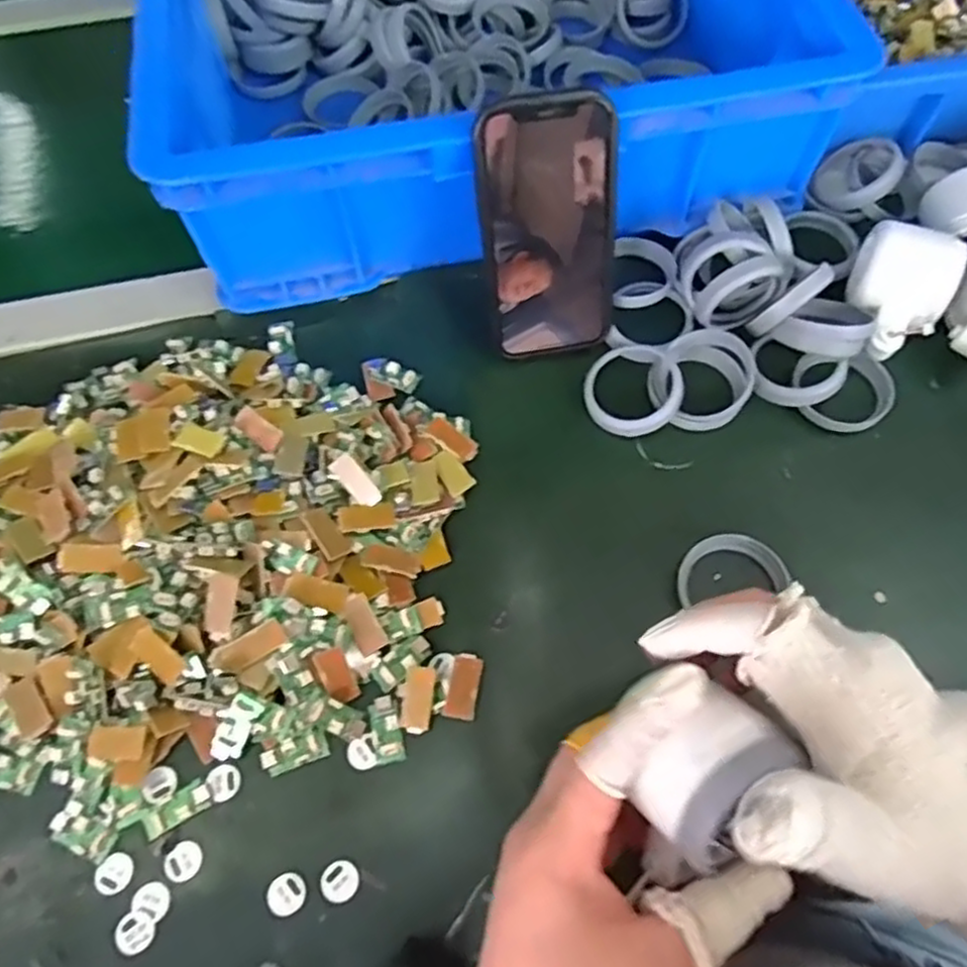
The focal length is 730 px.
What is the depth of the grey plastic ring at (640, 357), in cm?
44.3
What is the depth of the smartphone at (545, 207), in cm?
41.8
